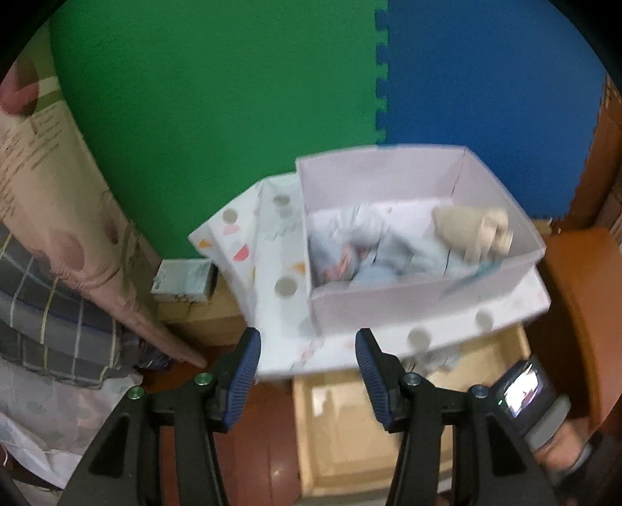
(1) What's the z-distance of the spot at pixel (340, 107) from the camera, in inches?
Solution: 14.2 inches
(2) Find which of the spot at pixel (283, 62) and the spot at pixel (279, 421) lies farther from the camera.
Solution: the spot at pixel (279, 421)
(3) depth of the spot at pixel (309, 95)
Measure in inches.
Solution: 13.4 inches
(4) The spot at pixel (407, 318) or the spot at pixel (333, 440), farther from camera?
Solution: the spot at pixel (333, 440)
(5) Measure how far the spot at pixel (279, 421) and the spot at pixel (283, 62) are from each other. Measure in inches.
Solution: 32.7 inches
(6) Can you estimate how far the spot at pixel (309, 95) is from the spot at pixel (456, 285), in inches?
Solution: 14.8 inches
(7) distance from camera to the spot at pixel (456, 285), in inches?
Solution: 7.8 inches
